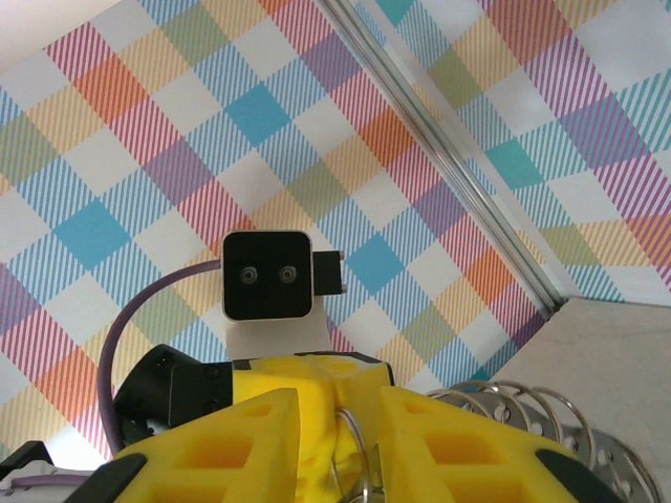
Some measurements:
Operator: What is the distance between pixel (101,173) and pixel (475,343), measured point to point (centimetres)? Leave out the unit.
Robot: 76
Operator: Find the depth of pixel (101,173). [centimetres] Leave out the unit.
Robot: 68
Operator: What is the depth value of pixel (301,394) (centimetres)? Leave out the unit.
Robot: 11
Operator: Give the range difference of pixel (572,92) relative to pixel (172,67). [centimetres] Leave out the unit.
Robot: -19
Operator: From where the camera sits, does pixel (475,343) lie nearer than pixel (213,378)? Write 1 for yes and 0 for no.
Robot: 0
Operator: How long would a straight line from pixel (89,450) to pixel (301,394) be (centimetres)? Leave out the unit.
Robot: 74
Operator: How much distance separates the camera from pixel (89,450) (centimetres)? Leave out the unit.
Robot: 67
